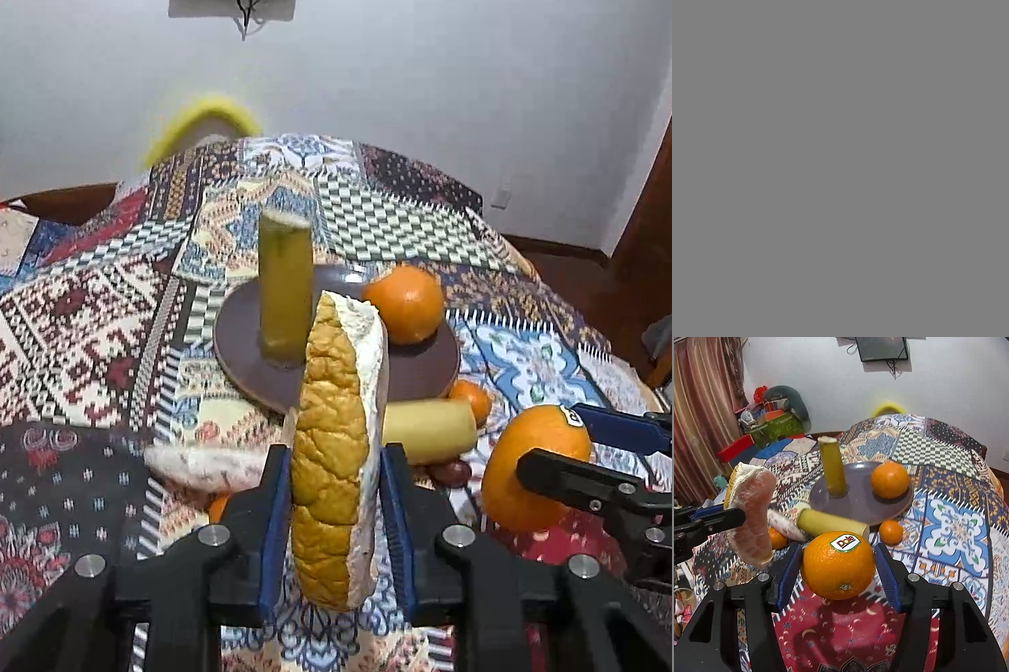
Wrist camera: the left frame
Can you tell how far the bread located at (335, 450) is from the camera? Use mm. Around 105 mm
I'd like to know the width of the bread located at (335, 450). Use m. Around 0.024 m
